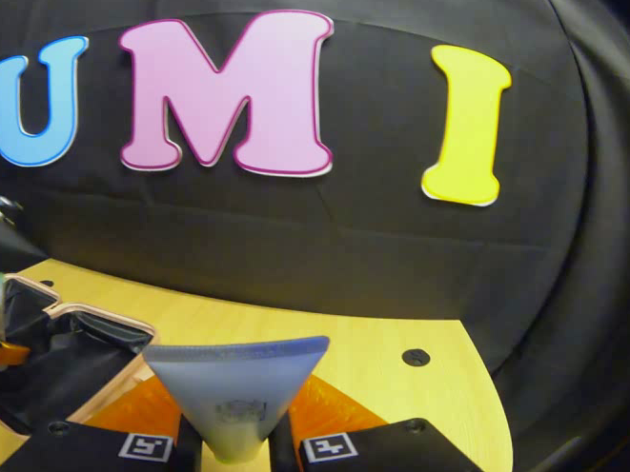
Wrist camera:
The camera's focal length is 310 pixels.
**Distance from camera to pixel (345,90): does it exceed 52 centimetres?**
No

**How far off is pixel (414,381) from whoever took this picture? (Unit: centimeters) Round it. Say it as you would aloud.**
Forty-four centimetres

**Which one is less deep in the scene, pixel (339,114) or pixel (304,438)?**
Pixel (304,438)

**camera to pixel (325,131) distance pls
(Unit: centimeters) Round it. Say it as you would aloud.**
Forty-four centimetres

